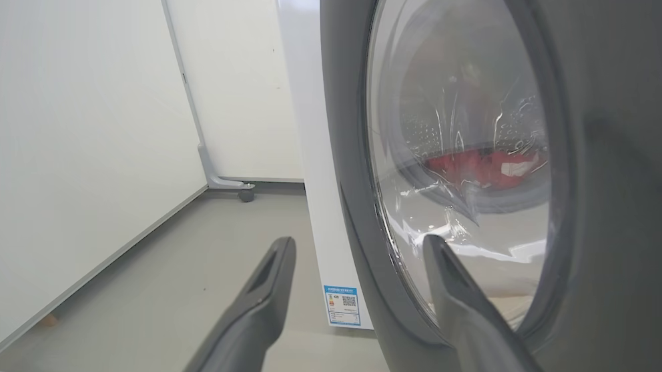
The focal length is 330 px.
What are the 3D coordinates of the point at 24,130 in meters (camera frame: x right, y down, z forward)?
(-0.681, -0.124, 0.753)

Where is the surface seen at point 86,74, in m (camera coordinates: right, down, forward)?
(-0.634, -0.290, 0.891)

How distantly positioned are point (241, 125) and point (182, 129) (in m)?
0.207

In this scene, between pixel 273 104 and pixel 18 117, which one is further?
pixel 273 104

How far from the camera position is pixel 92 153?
0.908 metres

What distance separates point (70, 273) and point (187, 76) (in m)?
0.748

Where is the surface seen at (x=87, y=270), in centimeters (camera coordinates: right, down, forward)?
(-65.2, 22.7, 88.1)

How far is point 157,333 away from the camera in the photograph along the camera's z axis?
727mm

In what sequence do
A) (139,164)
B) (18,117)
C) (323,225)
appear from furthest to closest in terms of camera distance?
1. (139,164)
2. (18,117)
3. (323,225)

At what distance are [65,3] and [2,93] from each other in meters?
0.283

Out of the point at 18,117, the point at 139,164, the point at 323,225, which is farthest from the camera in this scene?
the point at 139,164

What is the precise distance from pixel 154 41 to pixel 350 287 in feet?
3.393

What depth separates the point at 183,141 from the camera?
124.3cm

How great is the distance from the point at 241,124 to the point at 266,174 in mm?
213

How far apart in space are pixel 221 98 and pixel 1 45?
606mm

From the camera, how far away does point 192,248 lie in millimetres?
1057

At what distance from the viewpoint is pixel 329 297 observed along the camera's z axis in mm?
604

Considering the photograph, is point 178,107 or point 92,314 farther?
point 178,107

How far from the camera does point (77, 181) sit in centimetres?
86.5

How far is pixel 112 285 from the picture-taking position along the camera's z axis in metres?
0.924

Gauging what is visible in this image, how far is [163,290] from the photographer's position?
869mm

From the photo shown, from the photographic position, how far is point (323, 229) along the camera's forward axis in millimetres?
545

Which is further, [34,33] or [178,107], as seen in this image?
[178,107]
